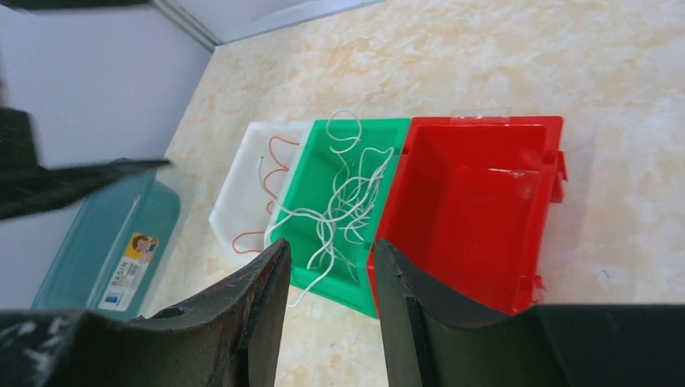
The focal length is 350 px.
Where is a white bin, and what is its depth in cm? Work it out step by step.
Pixel: (242, 181)
Endpoints: (227, 254), (280, 122)
Size in pixels = √((280 - 227)² + (254 - 122)²) = 142 px
True size ≈ 18.4 cm
Distance = focal length × true size / size in pixels = 350 × 18.4 / 142 = 45.4 cm
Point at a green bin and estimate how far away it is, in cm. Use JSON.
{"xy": [311, 173], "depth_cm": 38.3}
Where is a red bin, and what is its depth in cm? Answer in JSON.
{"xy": [477, 201], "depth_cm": 33.3}
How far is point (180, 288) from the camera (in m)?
0.552
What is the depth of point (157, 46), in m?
0.777
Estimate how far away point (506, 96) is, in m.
0.361
